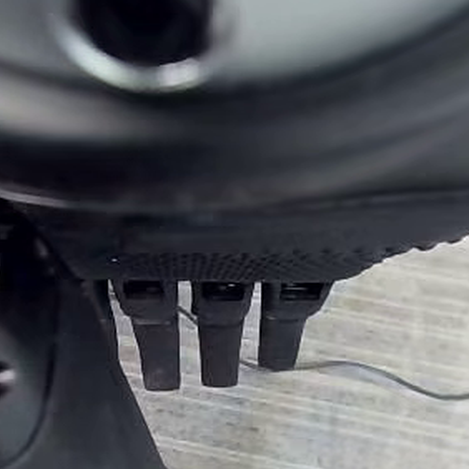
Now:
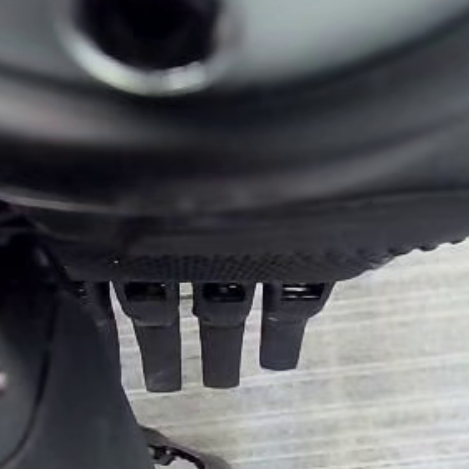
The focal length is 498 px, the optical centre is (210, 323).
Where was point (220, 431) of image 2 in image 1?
out of view
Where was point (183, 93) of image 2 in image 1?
moved
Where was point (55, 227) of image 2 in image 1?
on the gripper
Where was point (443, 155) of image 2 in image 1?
on the gripper
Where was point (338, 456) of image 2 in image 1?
out of view
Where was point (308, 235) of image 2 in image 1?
on the gripper
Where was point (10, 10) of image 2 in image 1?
moved
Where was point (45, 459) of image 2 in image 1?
on the gripper
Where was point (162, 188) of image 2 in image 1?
on the gripper
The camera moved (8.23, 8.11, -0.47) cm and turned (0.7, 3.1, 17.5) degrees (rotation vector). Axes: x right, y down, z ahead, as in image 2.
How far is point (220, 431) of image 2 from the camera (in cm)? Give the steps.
Same point in image 1: out of view, so can't triangulate
Estimated depth ≈ 63.7 cm
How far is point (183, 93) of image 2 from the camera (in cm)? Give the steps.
Same point in image 1: it moved, so can't triangulate
Estimated depth ≈ 5.2 cm
